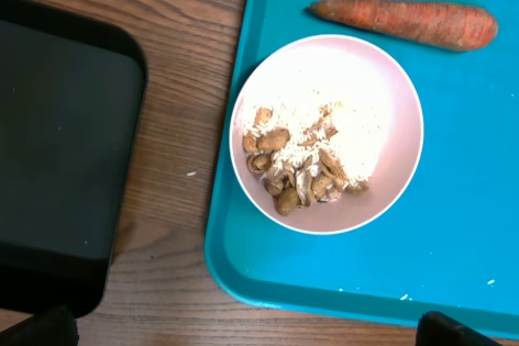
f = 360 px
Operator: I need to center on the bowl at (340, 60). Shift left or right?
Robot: right
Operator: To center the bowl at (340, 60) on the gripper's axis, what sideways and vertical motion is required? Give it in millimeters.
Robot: 58 mm to the right, 52 mm up
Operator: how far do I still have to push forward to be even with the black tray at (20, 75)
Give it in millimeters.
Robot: 173 mm
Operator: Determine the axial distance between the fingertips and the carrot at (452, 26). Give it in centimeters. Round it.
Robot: 18 cm
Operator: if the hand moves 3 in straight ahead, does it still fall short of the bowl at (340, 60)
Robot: yes
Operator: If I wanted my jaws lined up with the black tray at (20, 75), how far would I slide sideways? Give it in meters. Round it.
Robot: 0.15 m to the left
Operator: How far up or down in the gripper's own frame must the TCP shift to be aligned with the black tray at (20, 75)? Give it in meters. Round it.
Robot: 0.04 m up
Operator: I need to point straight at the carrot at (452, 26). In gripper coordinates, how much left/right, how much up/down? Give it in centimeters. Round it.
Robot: 13 cm to the right, 7 cm up
